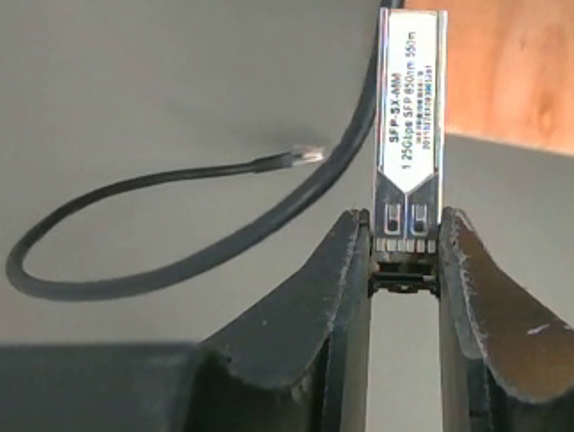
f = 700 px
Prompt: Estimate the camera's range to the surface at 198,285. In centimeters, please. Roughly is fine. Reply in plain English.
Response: The range from the camera to the surface at 198,285 is 46 centimeters.

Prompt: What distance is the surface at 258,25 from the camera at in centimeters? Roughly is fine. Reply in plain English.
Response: The z-distance from the camera to the surface at 258,25 is 47 centimeters.

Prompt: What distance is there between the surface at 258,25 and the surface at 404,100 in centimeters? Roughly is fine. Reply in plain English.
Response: The straight-line distance between the surface at 258,25 and the surface at 404,100 is 35 centimeters.

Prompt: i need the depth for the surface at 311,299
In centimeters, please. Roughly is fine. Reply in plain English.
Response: The distance from the camera to the surface at 311,299 is 10 centimeters.

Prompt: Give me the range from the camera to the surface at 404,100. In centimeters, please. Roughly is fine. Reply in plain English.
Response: The surface at 404,100 sits 13 centimeters from the camera.

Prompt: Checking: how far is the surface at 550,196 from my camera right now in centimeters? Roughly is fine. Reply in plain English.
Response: In this image, the depth of the surface at 550,196 is roughly 43 centimeters.

